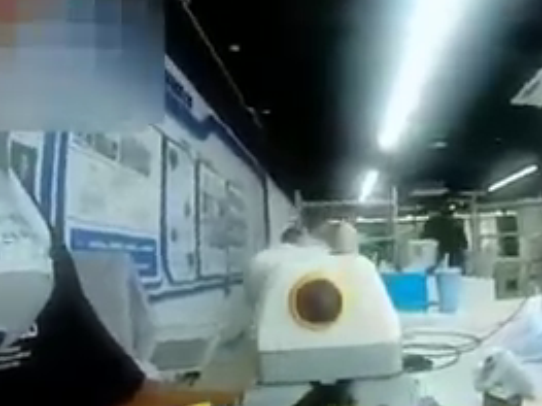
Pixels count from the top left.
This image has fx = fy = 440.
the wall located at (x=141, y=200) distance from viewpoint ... 248 centimeters
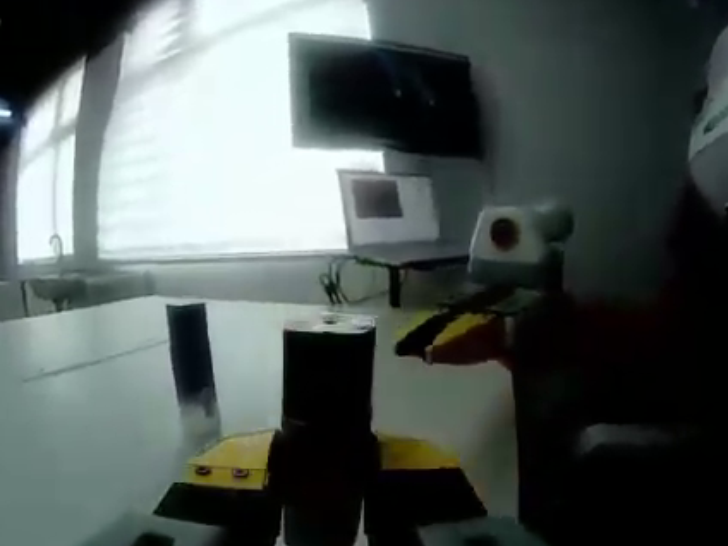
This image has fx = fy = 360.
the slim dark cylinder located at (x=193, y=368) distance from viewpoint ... 28 centimeters
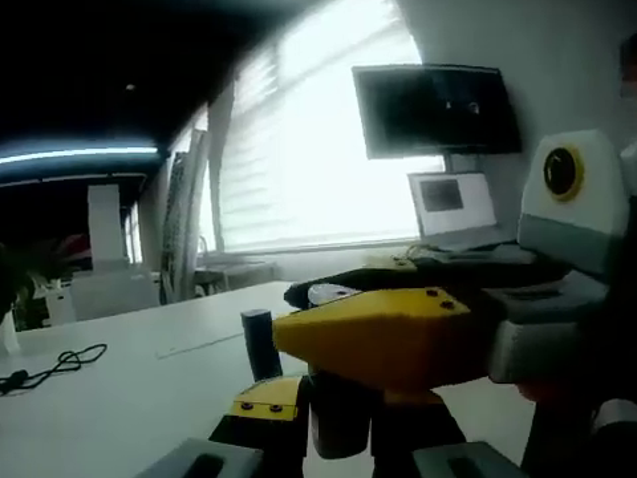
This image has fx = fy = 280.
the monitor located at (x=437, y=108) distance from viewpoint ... 84 centimeters
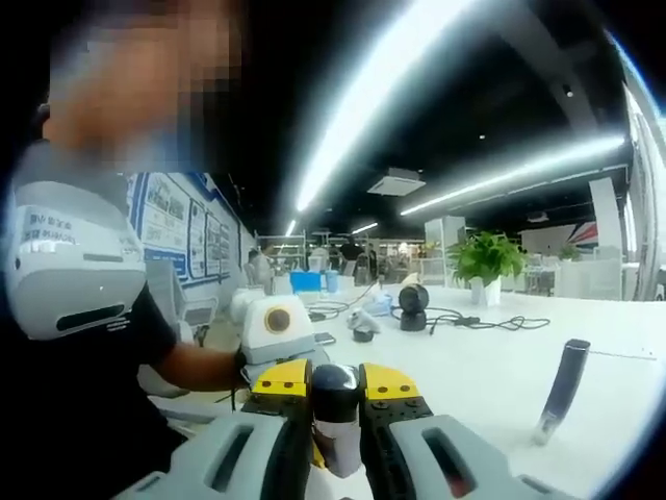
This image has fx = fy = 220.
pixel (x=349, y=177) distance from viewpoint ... 402 centimeters
